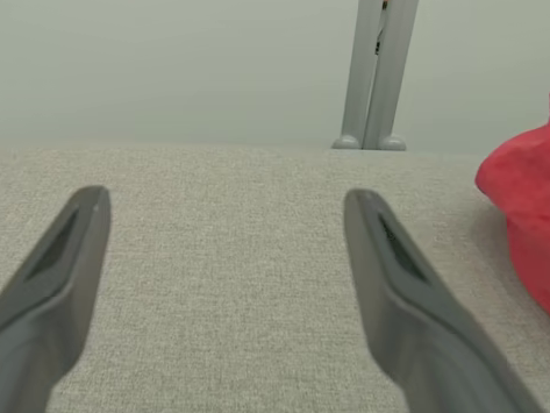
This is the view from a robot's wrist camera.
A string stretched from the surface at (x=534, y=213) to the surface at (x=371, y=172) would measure 16.7 cm.
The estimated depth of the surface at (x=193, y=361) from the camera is 26.9 cm.
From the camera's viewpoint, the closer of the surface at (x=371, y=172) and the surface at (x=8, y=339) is the surface at (x=8, y=339).
